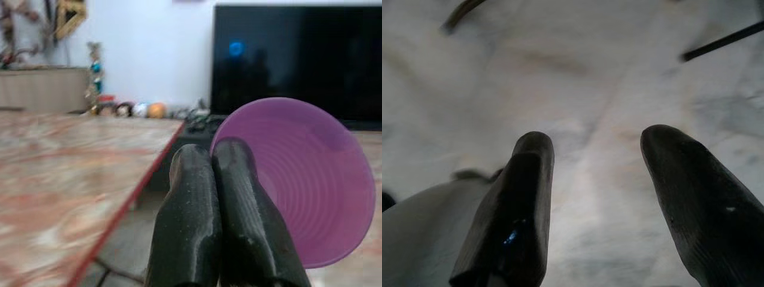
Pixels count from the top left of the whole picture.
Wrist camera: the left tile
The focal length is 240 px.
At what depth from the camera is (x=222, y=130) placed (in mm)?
113

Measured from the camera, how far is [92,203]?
39.8 cm

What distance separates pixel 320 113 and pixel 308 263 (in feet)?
0.212

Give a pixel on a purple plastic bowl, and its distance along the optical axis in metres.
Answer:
[305, 179], 0.134 metres

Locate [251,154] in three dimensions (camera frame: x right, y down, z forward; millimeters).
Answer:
(22, 5, 93)

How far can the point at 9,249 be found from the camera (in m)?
0.293

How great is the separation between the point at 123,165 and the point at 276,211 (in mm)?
517

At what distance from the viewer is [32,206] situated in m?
0.378

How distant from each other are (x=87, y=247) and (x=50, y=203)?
0.134 metres

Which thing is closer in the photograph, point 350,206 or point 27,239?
point 350,206

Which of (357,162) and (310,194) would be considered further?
(310,194)

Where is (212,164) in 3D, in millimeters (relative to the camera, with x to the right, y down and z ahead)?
(7, 8, 91)

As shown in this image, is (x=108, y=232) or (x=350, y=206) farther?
(x=108, y=232)

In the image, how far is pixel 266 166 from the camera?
0.145 m

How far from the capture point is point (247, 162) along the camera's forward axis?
8.2 centimetres

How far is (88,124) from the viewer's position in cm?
89.5

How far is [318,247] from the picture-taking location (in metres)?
0.106

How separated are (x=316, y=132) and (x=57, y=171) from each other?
20.07 inches
